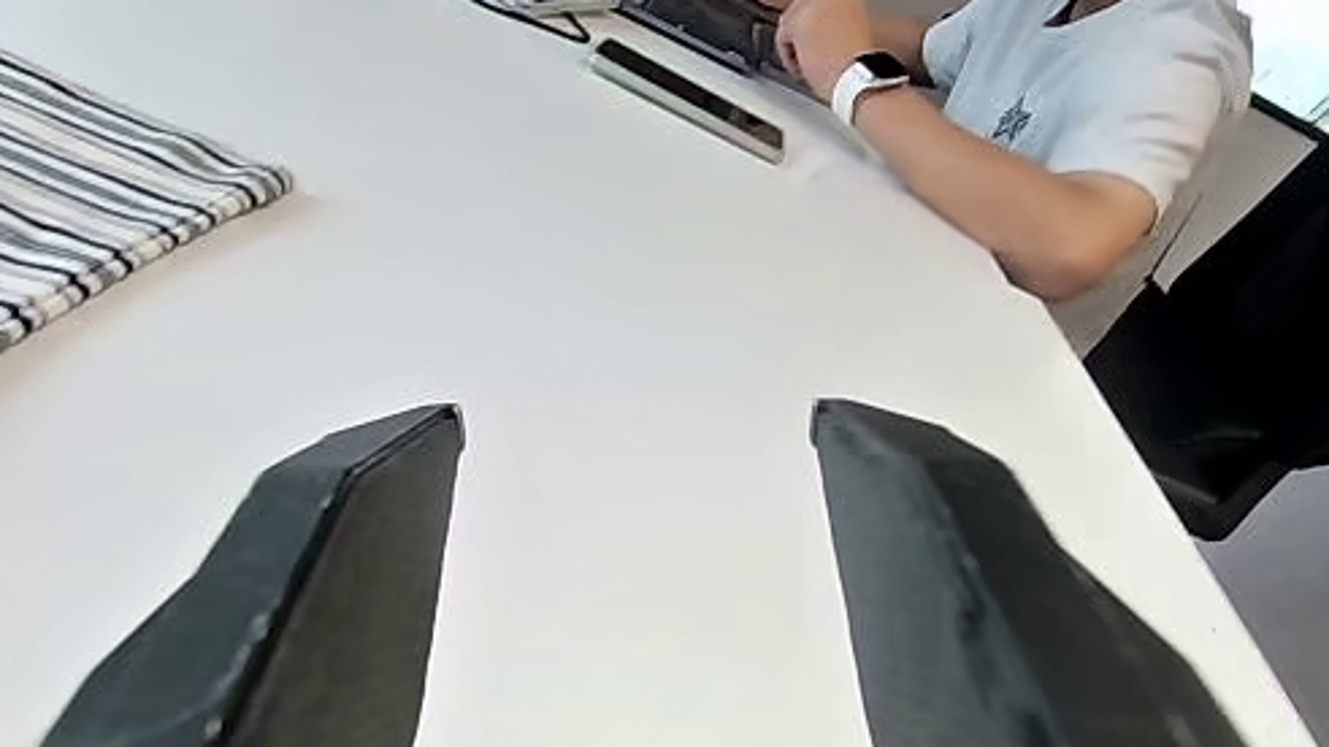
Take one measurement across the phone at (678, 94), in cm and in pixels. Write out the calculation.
Real span ≈ 14.6 cm
Edge pixels: (594, 51), (782, 148)
Span in the image = √((782 − 594)² + (148 − 51)²) = 212 px
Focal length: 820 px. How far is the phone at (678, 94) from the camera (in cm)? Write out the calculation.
Depth = focal length × real span ÷ span in the image = 820 × 14.6 ÷ 212 = 56.5 cm
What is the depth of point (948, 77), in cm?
95.1
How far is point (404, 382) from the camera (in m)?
0.248
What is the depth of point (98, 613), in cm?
16.2
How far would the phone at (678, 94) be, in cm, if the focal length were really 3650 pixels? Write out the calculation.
Depth = focal length × real span ÷ span in the image = 3650 × 14.6 ÷ 212 = 251.4 cm
